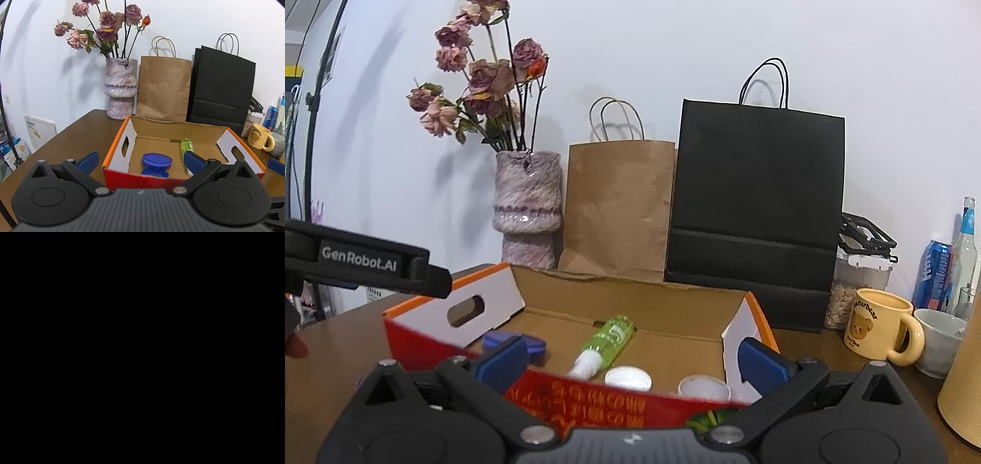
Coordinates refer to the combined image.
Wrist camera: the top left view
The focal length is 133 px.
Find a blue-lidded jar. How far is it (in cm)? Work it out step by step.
Position in the image: (157, 161)
Opposite edges: (142, 162), (170, 166)
Span in pixels = √((170 - 142)² + (166 - 162)²) = 28 px
True span ≈ 6.0 cm
Depth = focal length · true span / span in pixels = 133 · 6.0 / 28 = 28.5 cm
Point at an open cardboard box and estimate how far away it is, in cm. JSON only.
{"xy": [178, 128], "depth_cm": 39.7}
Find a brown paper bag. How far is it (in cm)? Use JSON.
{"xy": [164, 89], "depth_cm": 50.6}
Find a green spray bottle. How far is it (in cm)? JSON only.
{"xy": [186, 145], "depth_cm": 33.9}
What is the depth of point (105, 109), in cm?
65.9
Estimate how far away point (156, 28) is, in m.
0.476
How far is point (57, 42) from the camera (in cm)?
56.3
